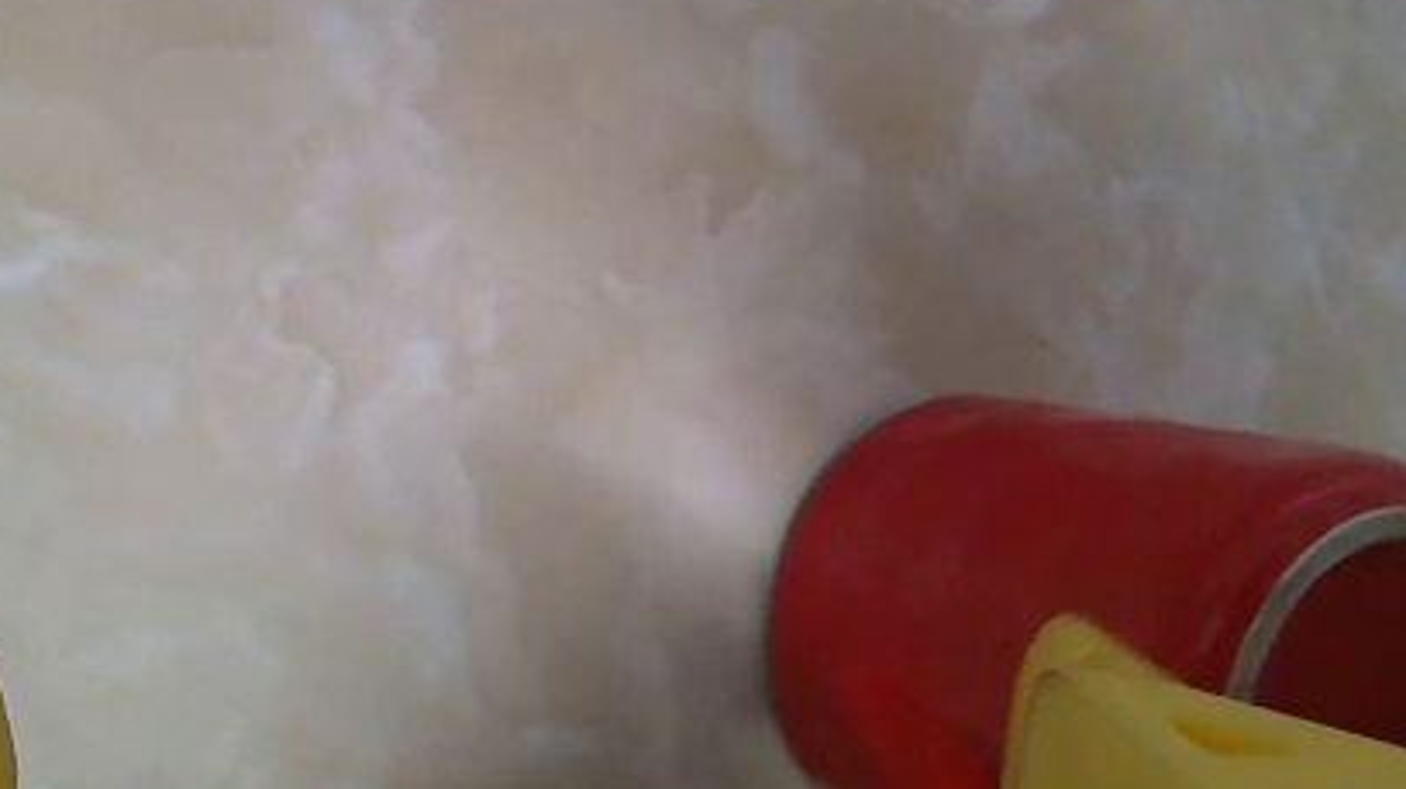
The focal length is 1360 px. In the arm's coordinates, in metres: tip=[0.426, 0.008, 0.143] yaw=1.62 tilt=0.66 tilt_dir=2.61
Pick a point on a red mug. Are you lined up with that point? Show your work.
Red mug: pixel (1311, 583)
Spot straight below the gripper: (189, 519)
Gap right in the picture: about 0.128 m
Gap up in the picture: about -0.003 m
Picture right, in the arm's axes = (cos(yaw), sin(yaw)) = (cos(1.62), sin(1.62)) = (-0.049, 0.999)
Picture up, in the arm's axes = (-sin(yaw), cos(yaw)) = (-0.999, -0.049)
Move = gap right * picture right + gap up * picture up = 0.128 * (-0.049, 0.999) + (-0.003) * (-0.999, -0.049) = (-0.003, 0.128) m
New position = tip + move = (0.426, 0.008) + (-0.003, 0.128) = (0.423, 0.136) m
Length of the move = sqrt((-0.003)^2 + 0.128^2) = 0.128 m
Lined up (within 0.02 m)? 0.128 >= 0.02, so no
